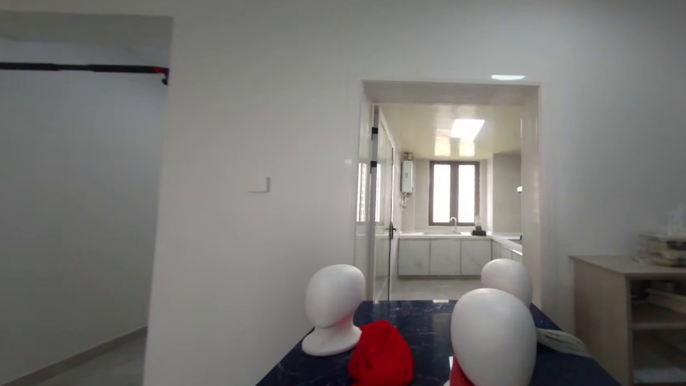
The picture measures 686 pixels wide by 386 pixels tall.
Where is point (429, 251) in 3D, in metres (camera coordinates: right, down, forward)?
(1.351, 1.270, 3.976)

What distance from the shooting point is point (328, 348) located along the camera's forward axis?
0.752m

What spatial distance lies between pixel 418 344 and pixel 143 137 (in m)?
1.636

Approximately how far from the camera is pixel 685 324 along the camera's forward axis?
568mm

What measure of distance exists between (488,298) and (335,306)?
0.456 meters

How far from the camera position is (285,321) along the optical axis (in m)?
1.189

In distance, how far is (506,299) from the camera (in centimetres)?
41.8

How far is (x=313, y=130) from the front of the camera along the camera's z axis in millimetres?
1287

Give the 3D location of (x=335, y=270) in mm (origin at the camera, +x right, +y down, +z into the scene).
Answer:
(-18, 295, 790)

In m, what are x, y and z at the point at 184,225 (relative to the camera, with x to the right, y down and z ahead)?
(-0.637, 0.190, 1.441)

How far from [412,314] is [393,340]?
267 millimetres

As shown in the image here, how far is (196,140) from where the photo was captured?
1443 millimetres

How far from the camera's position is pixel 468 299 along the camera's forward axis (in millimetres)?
468

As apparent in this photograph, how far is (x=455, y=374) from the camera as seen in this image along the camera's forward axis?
1.362 feet

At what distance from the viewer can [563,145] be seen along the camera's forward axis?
130.5 cm
